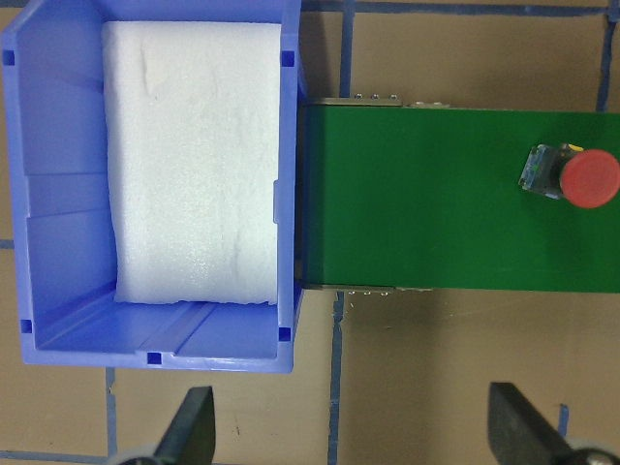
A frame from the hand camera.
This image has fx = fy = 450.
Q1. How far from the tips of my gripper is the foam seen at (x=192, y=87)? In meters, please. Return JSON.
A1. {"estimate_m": 0.327}

